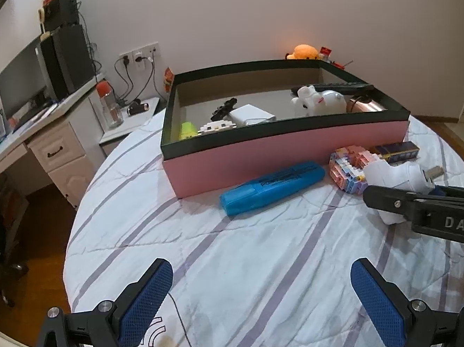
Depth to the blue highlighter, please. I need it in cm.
around 18.0 cm
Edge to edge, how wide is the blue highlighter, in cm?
around 2.5 cm
